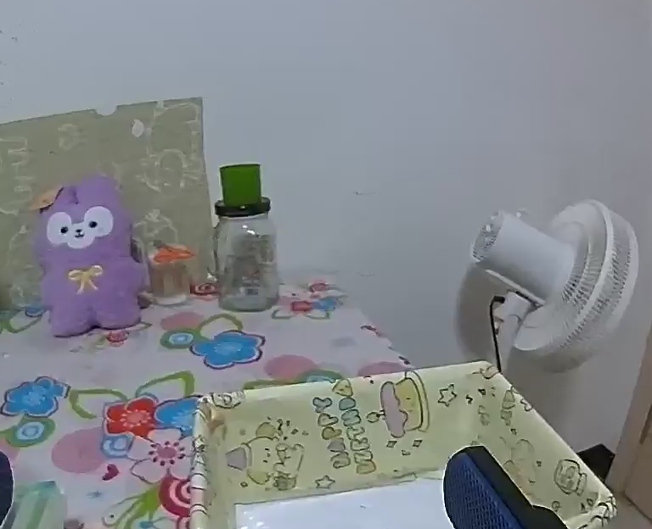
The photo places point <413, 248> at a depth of 35.2 in.
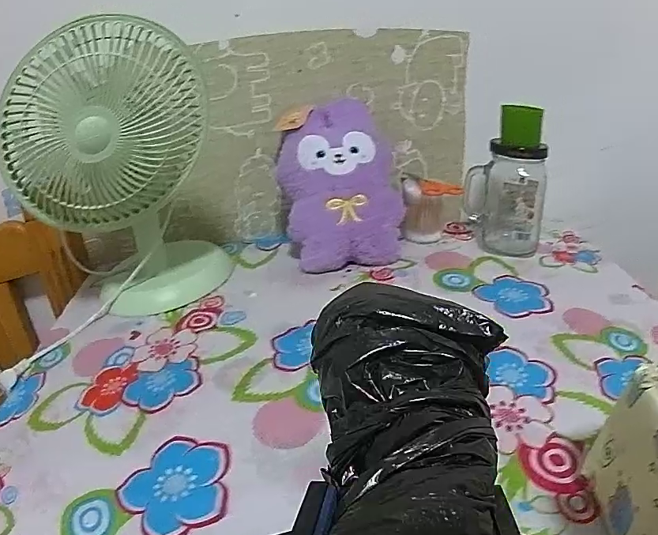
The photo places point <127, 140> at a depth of 16.1 in.
